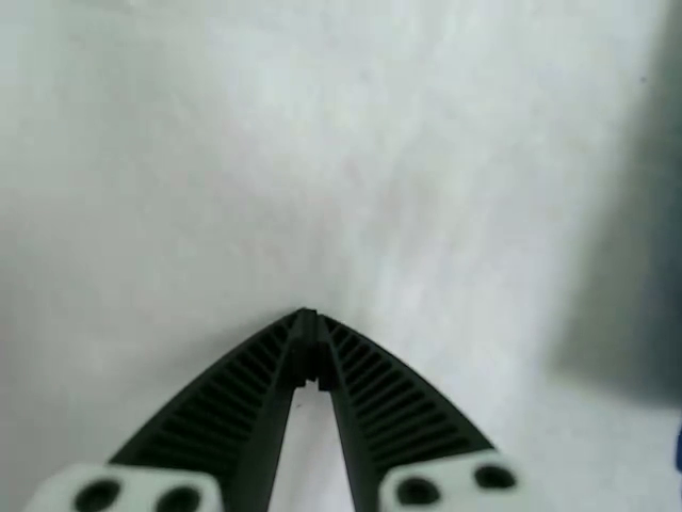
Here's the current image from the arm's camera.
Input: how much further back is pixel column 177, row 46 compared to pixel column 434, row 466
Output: approximately 4.7 cm
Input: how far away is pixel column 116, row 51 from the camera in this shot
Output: approximately 12.4 cm
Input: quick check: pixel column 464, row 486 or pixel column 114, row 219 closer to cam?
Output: pixel column 464, row 486
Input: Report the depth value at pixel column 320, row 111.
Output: approximately 12.1 cm
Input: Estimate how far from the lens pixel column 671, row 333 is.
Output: approximately 11.8 cm
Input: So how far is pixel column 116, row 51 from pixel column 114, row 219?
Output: approximately 4.3 cm
